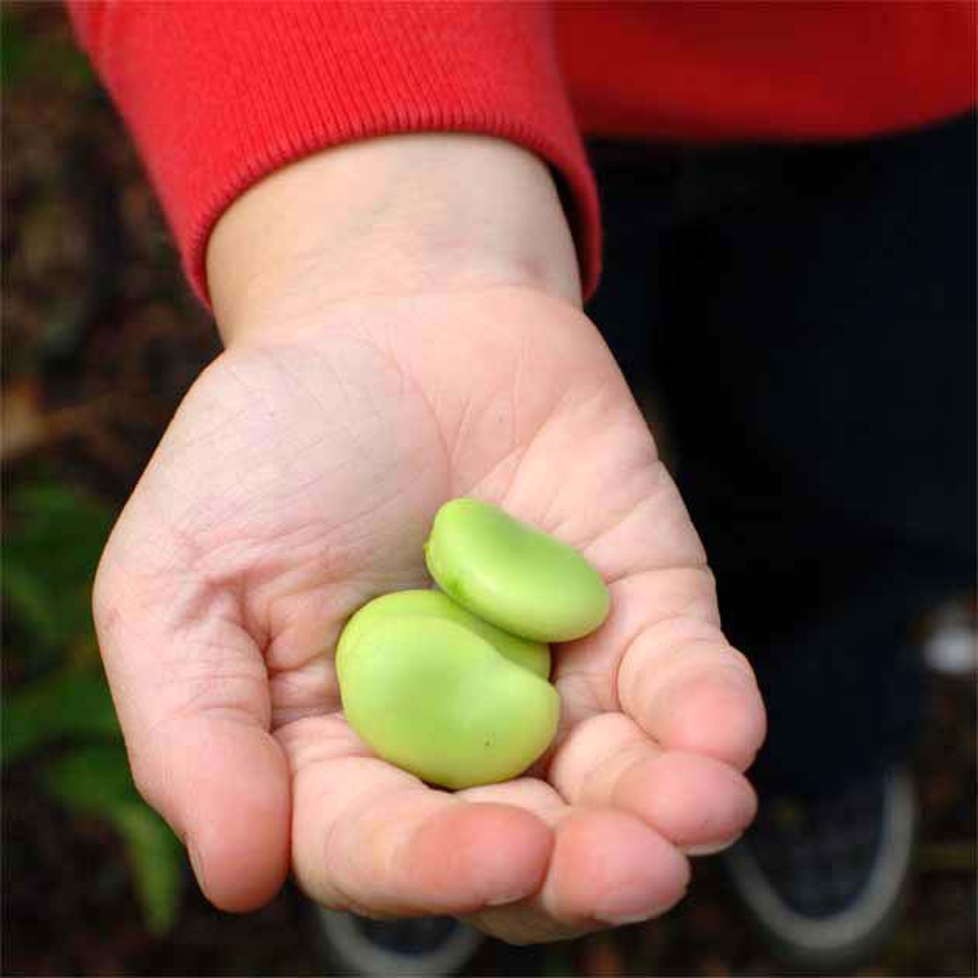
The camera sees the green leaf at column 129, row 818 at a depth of 19.5 in.
